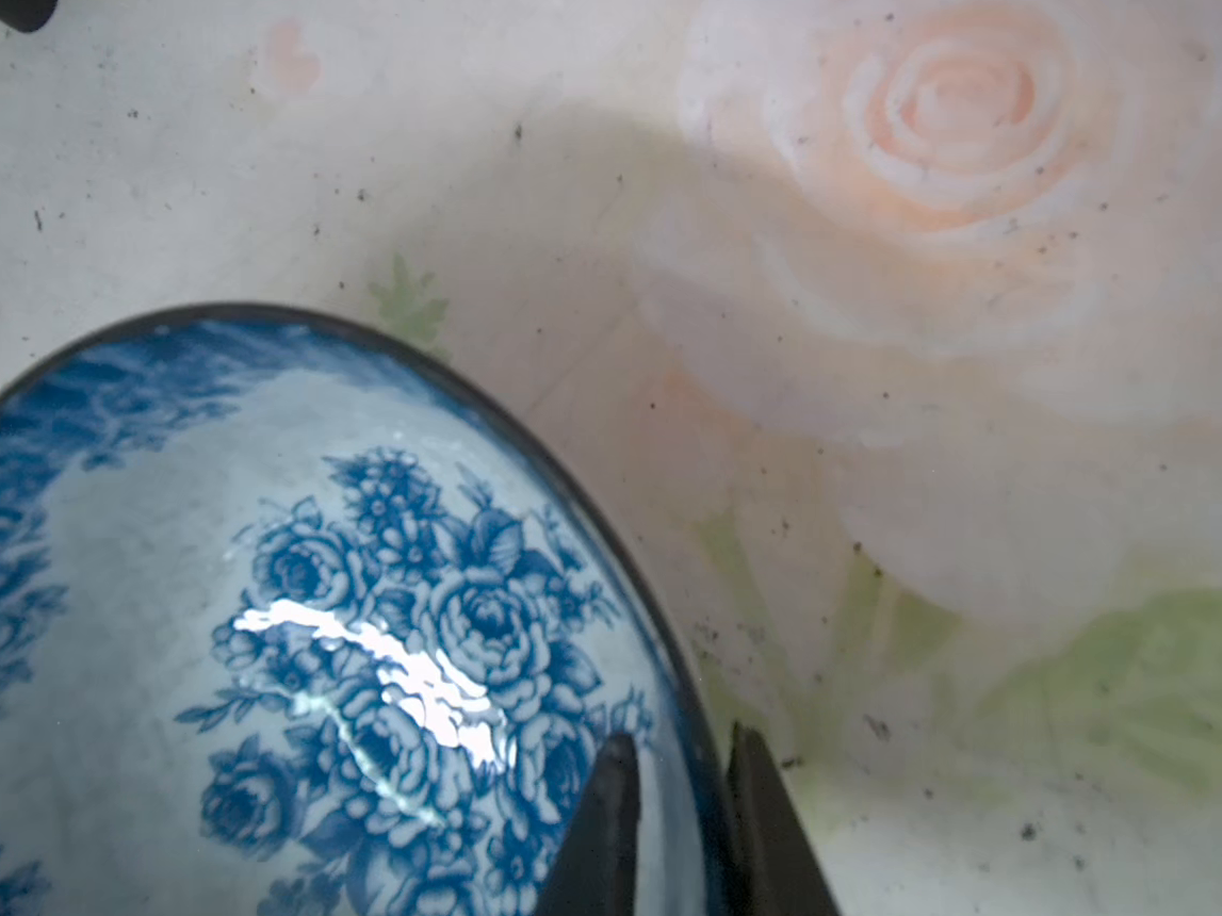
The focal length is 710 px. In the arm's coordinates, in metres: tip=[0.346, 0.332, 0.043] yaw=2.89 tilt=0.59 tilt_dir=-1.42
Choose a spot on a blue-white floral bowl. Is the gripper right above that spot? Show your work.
Blue-white floral bowl: pixel (263, 637)
Going straight down, the gripper lands at: (716, 686)
Error right in the image ≈ -0.072 m
Error up in the image ≈ 0.010 m
Image right, in the arm's axes = (cos(yaw), sin(yaw)) = (cos(2.89), sin(2.89)) = (-0.969, 0.249)
Image up, in the arm's axes = (-sin(yaw), cos(yaw)) = (-0.249, -0.969)
Move = error right × image right + error up × image up = -0.072 × (-0.969, 0.249) + 0.010 × (-0.249, -0.969) = (0.067, -0.028) m
Goal = tip + move = (0.346, 0.332) + (0.067, -0.028) = (0.413, 0.304) m
Distance to move = √(0.067² + (-0.028)²) = 0.073 m
Lined up (within 0.02 m)? 0.073 ≥ 0.02, so no
